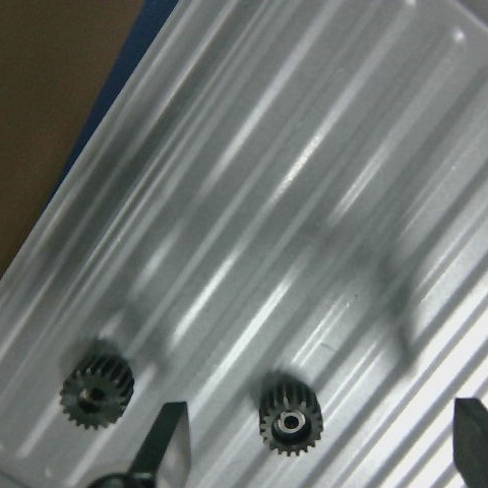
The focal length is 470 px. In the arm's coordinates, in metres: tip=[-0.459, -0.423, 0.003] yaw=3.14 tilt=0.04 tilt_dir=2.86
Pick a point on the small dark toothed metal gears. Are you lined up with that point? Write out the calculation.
Small dark toothed metal gears: at (289, 417)
Going straight down, the gripper lands at: (318, 414)
Gap right in the image ≈ -0.010 m
Gap up in the image ≈ -0.002 m
Image right, in the arm's axes = (cos(yaw), sin(yaw)) = (cos(3.14), sin(3.14)) = (-1.000, 0.002)
Image up, in the arm's axes = (-sin(yaw), cos(yaw)) = (-0.002, -1.000)
Move = gap right × image right + gap up × image up = -0.010 × (-1.000, 0.002) + (-0.002) × (-0.002, -1.000) = (0.010, 0.002) m
Target = tip + move = (-0.459, -0.423) + (0.010, 0.002) = (-0.449, -0.421) m
Distance to move = √(0.010² + 0.002²) = 0.010 m
Lined up (within 0.02 m)? 0.010 < 0.02, so yes
